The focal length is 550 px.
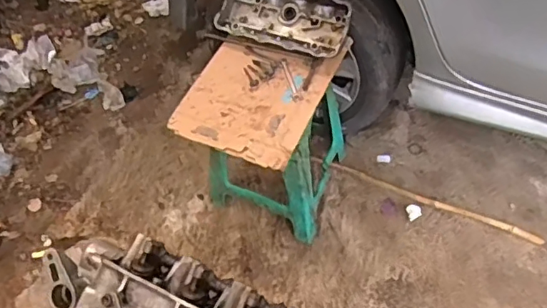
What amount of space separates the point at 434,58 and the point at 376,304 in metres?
0.639

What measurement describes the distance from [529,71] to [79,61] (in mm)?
1365

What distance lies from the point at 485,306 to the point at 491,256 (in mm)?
136

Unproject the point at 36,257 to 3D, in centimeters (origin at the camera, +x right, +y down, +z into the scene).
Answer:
(-64.2, 28.0, 150.5)

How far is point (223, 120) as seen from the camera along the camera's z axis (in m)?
1.203

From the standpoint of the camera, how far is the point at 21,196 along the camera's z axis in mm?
1597

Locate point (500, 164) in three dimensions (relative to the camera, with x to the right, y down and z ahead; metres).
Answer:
(0.668, 0.031, 1.611)

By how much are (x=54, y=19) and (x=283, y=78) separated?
1.038m

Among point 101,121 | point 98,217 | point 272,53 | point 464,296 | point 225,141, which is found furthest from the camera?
point 101,121

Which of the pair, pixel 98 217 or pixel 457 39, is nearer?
pixel 457 39

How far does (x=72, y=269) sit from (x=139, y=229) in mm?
903

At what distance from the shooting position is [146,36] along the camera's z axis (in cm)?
189.8

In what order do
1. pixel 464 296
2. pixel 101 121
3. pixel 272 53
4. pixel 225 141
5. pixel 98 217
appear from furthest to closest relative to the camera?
pixel 101 121, pixel 98 217, pixel 464 296, pixel 272 53, pixel 225 141

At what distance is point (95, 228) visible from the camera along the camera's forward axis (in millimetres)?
1559

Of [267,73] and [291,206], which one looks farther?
[291,206]

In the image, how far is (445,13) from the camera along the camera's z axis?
3.892 feet

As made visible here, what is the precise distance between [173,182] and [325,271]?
20.48 inches

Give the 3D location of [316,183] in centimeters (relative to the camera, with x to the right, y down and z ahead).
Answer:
(12.5, 8.4, 159.1)

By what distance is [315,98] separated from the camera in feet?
3.972

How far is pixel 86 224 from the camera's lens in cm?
156.4

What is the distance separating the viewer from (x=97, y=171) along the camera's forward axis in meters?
1.640

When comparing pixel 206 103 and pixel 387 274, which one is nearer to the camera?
pixel 206 103

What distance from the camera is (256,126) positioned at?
1186mm
